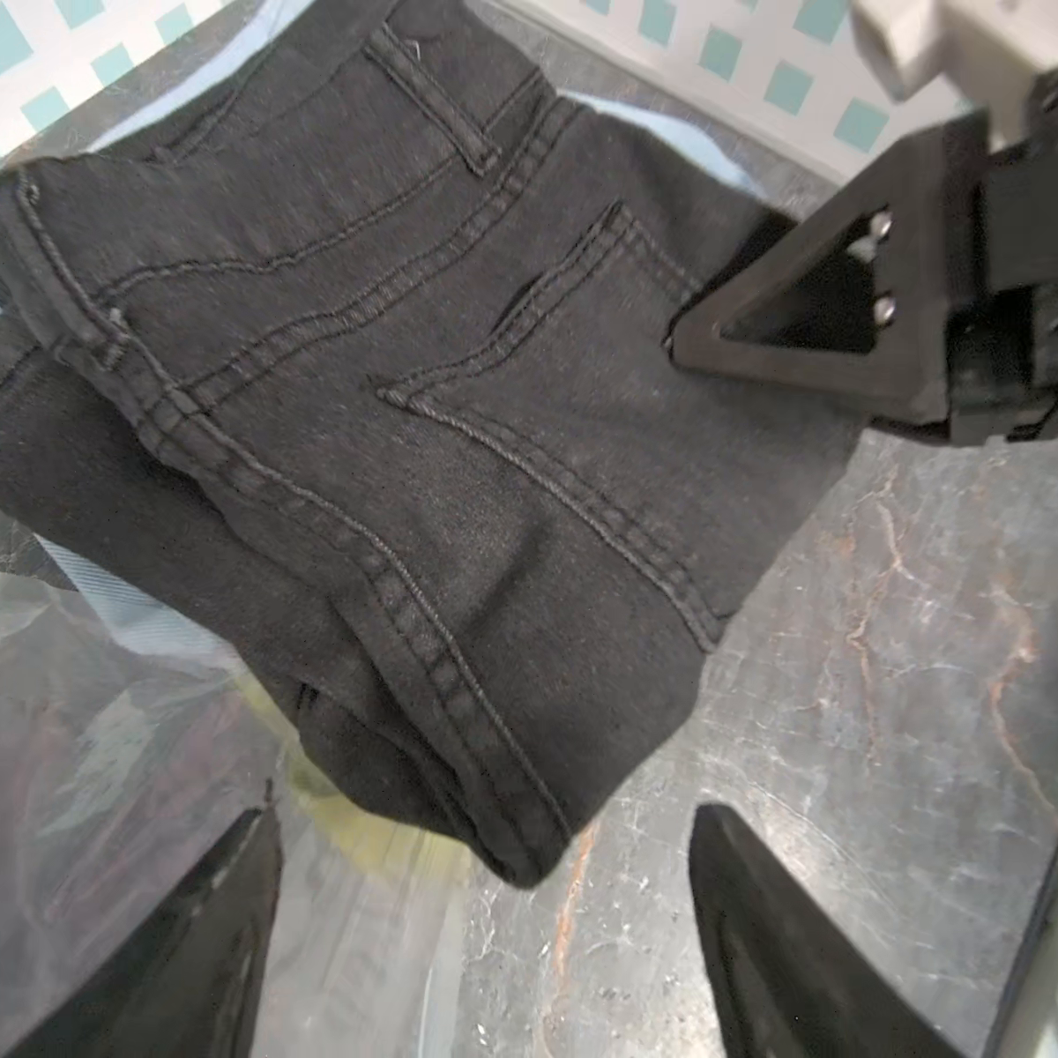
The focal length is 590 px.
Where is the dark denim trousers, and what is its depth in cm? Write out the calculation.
Position in the image: (322, 387)
Edge pixels: (116, 146), (722, 630)
Span in pixels = sqrt((722 - 116)^2 + (630 - 146)^2) = 776 px
Real span: about 24.1 cm
Distance = focal length * real span / span in pixels = 590 * 24.1 / 776 = 18.3 cm
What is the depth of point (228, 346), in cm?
17.6
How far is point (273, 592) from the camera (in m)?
0.168
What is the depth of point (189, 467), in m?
0.163
